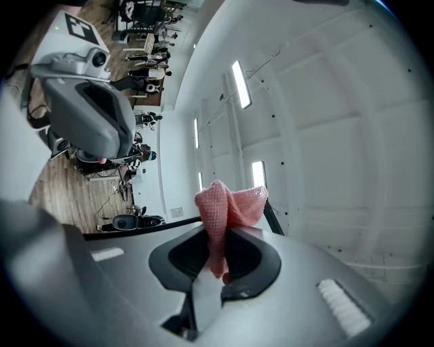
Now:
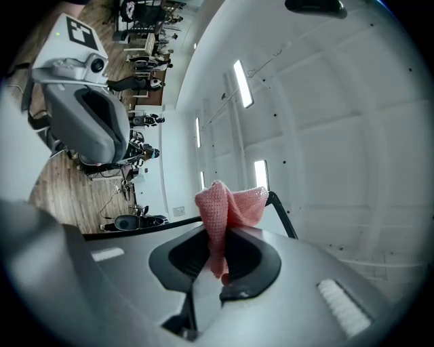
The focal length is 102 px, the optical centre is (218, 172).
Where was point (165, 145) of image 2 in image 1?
[164, 145]
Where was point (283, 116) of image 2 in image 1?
[281, 116]
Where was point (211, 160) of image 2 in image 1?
[210, 161]
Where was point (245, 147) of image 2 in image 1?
[243, 148]
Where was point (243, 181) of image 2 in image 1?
[241, 182]
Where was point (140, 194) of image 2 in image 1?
[137, 195]
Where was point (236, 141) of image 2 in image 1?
[234, 142]
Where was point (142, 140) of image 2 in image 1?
[140, 140]
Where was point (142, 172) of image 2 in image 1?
[139, 172]
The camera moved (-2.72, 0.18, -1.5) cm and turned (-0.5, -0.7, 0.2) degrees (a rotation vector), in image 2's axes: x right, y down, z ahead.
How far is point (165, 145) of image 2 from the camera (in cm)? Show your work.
Match in image 1: (164, 145)
Lens distortion: small
Without the rotation = (164, 145) rotated by (0.5, 0.7, -0.2) degrees = (165, 144)
Disparity in y = 144 − 145 = -1 px, too small to triangulate
Estimated depth ≈ 412.7 cm
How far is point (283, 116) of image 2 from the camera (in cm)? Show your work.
Match in image 1: (281, 116)
Lens distortion: too large to triangulate
Estimated depth ≈ 169.3 cm
